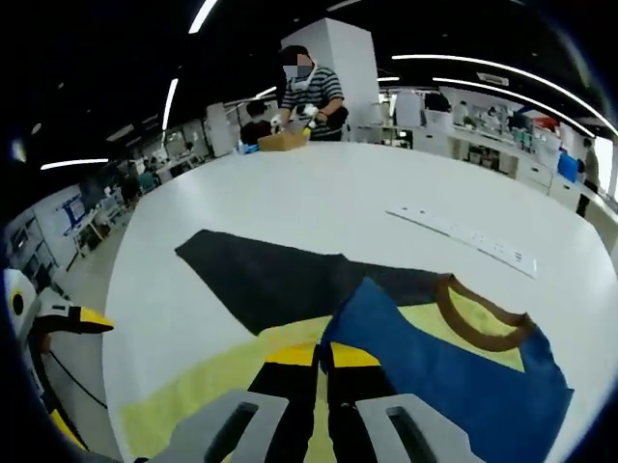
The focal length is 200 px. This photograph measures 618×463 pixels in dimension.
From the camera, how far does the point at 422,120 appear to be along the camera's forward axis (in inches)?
65.87

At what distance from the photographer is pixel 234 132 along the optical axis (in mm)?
4581

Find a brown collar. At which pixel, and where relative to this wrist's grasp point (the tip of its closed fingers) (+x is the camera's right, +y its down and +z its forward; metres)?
(483,318), offset (0.163, 0.020, 0.028)

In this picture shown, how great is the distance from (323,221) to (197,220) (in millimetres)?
325

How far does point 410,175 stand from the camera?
20.34 inches

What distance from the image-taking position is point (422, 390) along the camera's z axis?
0.117 metres

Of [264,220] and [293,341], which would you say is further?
[264,220]

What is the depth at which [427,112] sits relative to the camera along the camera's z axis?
5.148ft

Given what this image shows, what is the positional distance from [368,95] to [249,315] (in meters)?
3.084

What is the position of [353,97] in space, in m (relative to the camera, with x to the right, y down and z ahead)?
(0.444, -1.950, 2.096)

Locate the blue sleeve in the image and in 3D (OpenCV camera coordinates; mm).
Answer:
(425,362), at (86, 93, 132)

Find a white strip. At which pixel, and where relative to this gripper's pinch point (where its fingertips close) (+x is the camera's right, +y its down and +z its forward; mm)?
[463,234], offset (228, -78, 150)

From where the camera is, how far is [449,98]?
12.248ft

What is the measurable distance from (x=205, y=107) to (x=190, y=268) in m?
5.761

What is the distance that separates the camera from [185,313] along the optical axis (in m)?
0.219

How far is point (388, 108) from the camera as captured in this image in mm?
1895

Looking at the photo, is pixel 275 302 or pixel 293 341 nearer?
pixel 293 341

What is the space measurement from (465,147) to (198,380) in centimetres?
486.3

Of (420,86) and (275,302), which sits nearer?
(275,302)

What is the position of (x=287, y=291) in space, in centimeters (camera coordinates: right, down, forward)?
(-3.8, 5.1, 23.3)
